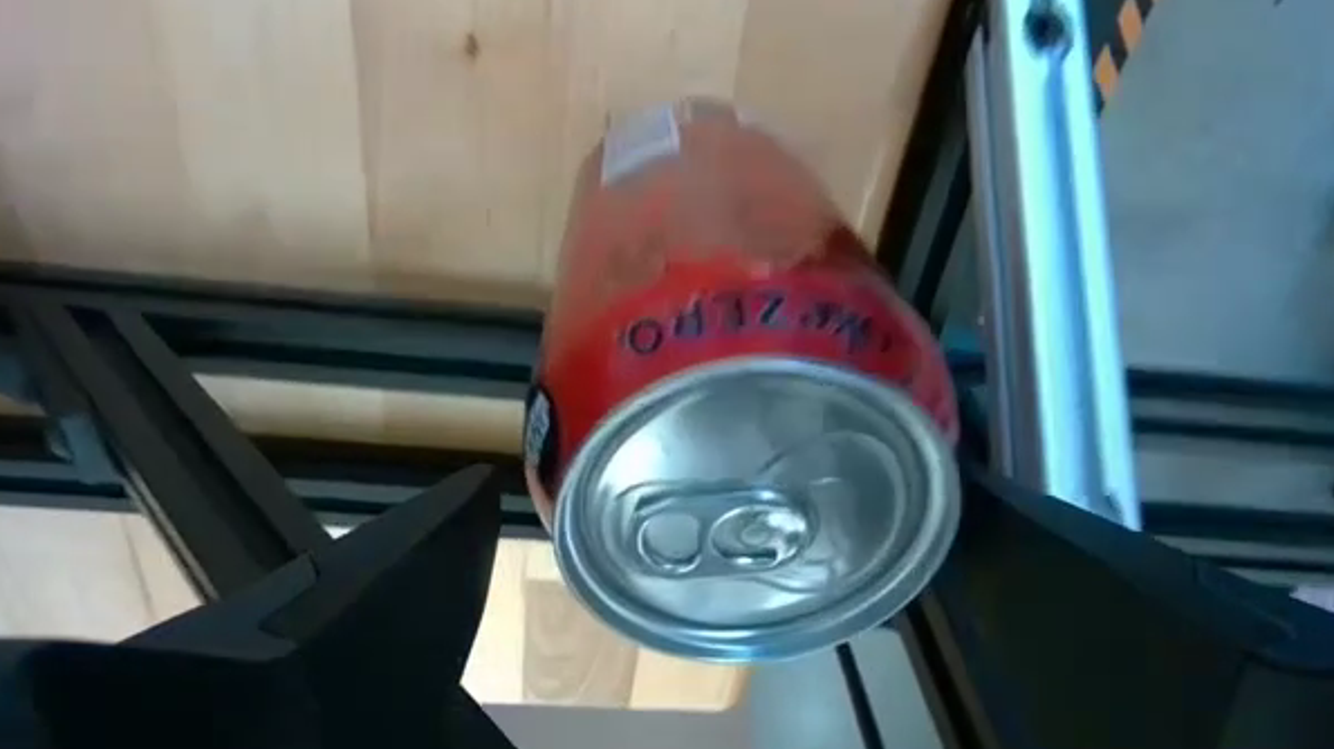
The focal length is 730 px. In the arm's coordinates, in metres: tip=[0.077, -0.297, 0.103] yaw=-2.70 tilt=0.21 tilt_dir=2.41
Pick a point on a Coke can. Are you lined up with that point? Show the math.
Coke can: at (740, 415)
Spot straight below the gripper: (717, 494)
Error right in the picture ≈ -0.001 m
Error up in the picture ≈ 0.026 m
Picture right, in the arm's axes = (cos(yaw), sin(yaw)) = (cos(-2.70), sin(-2.70)) = (-0.904, -0.427)
Picture up, in the arm's axes = (-sin(yaw), cos(yaw)) = (0.427, -0.904)
Move = error right × picture right + error up × picture up = -0.001 × (-0.904, -0.427) + 0.026 × (0.427, -0.904) = (0.012, -0.023) m
Goal = tip + move = (0.077, -0.297) + (0.012, -0.023) = (0.089, -0.320) m
Length of the move = √(0.012² + (-0.023)²) = 0.026 m
Lined up (within 0.02 m)? 0.026 ≥ 0.02, so no
